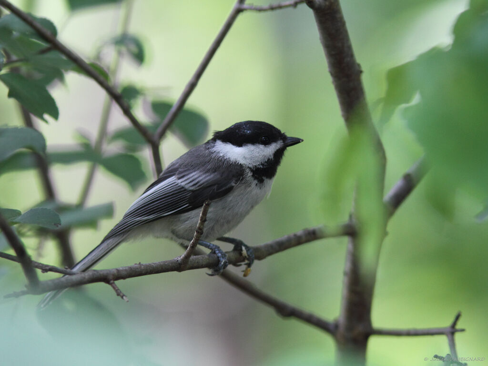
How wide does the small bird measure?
Roughly 0.058 metres
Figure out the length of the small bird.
Roughly 0.138 metres
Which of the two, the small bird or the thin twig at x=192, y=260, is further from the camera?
The small bird
